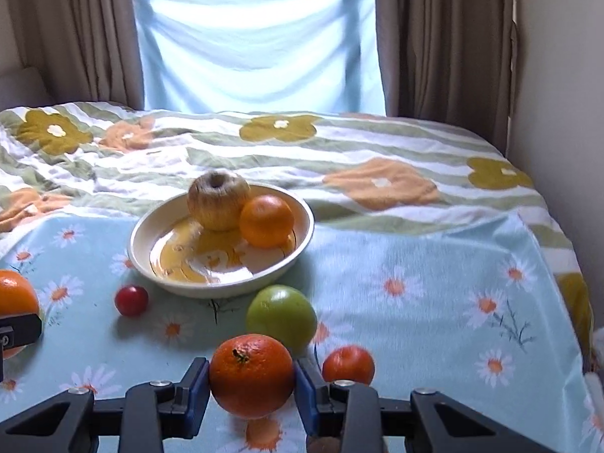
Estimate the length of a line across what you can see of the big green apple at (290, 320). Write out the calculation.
True size ≈ 5.5 cm
Edges: (252, 300), (315, 334)
Size in pixels = √((315 − 252)² + (334 − 300)²) = 72 px
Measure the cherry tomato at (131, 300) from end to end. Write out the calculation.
True size ≈ 3.2 cm
Edges: (131, 284), (131, 317)
Size in pixels = 317 − 284 = 33 px
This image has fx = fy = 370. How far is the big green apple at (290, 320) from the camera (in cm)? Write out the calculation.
Distance from the camera = focal length × true size ÷ size in pixels = 370 × 5.5 ÷ 72 = 28.3 cm
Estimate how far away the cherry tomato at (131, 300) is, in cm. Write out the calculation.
Distance from the camera = focal length × true size ÷ size in pixels = 370 × 3.2 ÷ 33 = 35.9 cm
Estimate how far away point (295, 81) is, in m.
1.481
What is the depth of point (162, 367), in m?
0.304
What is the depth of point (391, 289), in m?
0.345
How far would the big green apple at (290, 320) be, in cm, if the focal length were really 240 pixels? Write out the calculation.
Distance from the camera = focal length × true size ÷ size in pixels = 240 × 5.5 ÷ 72 = 18.3 cm
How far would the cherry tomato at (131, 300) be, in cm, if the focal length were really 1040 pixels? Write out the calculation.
Distance from the camera = focal length × true size ÷ size in pixels = 1040 × 3.2 ÷ 33 = 100.8 cm
